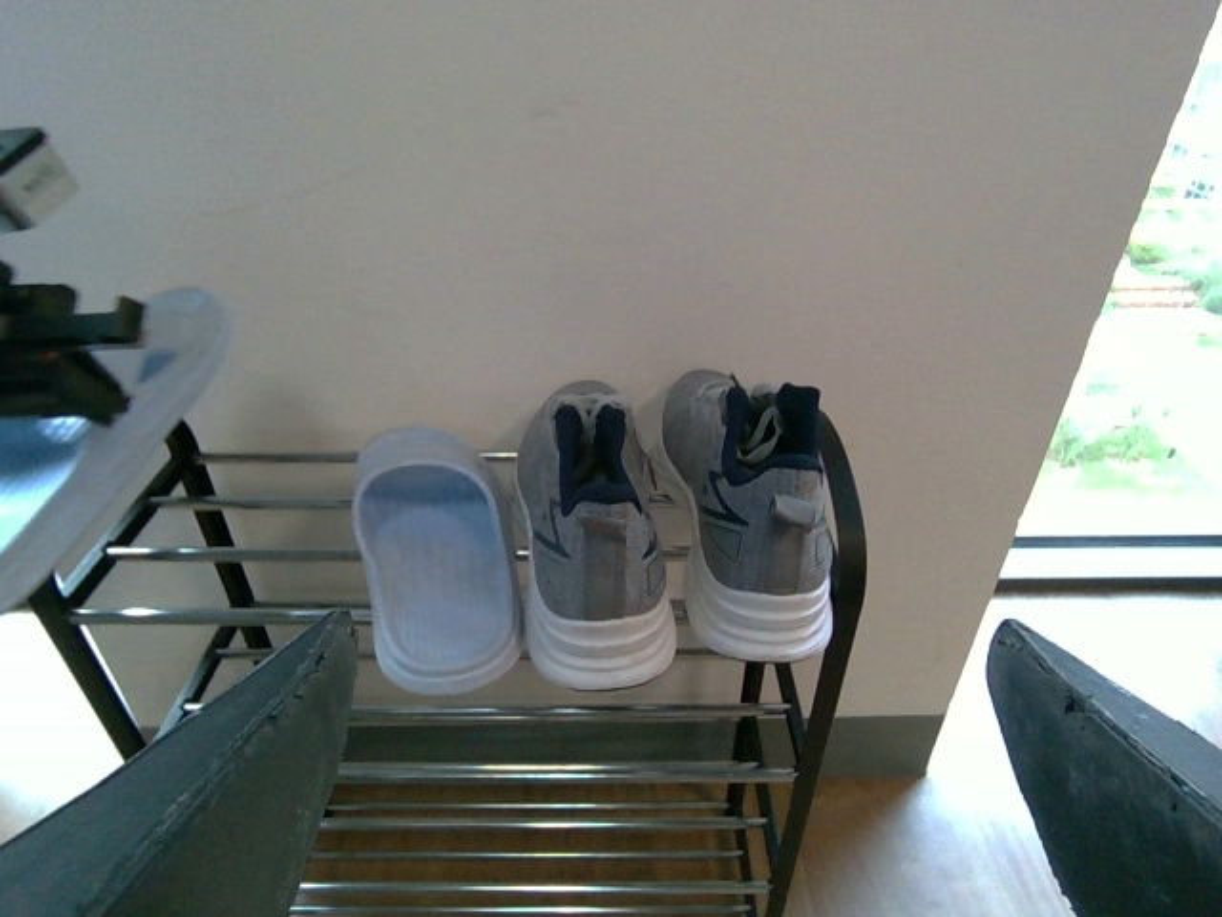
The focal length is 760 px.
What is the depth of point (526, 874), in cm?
85.4
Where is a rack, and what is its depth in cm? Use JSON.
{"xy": [596, 803], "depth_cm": 92.5}
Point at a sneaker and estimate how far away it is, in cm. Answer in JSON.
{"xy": [600, 621], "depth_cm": 40.9}
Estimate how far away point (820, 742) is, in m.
0.514
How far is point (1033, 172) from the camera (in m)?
0.533
